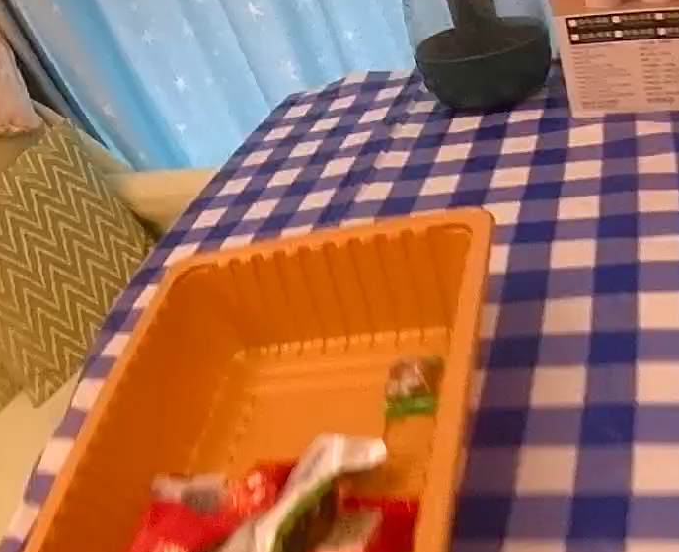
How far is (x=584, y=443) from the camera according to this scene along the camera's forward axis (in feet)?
1.103

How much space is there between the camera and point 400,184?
1.983 feet

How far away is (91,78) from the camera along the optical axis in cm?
143.9

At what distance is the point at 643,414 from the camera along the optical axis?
1.107 ft

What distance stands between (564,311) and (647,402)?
0.287ft

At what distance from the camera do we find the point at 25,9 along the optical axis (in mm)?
1358

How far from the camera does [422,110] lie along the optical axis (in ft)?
2.361

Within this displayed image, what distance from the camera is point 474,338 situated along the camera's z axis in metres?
0.330

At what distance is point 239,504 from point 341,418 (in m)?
0.084

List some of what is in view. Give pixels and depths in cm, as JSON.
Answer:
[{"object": "snacks", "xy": [272, 537], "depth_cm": 31.5}, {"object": "tray", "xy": [132, 389], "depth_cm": 41.2}]

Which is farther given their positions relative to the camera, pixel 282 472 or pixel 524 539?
pixel 282 472

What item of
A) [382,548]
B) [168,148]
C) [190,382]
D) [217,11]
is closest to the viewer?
[382,548]

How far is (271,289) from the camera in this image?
46.6cm

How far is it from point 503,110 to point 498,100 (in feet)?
0.034

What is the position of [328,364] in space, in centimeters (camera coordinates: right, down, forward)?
(-0.7, 5.4, 45.3)

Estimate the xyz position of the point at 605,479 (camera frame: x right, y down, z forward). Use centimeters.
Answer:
(12.2, 9.2, 31.6)

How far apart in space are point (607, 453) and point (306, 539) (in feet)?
0.484

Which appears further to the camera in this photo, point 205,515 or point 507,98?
point 507,98
